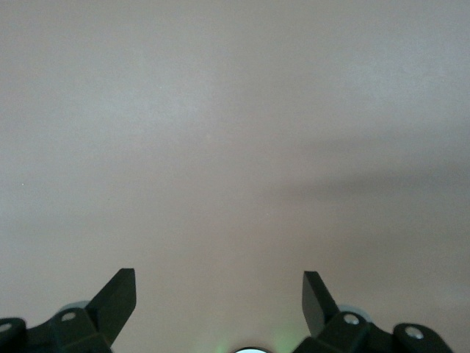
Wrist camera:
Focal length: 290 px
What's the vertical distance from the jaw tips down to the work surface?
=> 44.8 centimeters
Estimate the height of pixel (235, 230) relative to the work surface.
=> 0.0 centimeters
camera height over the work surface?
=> 59.7 centimeters
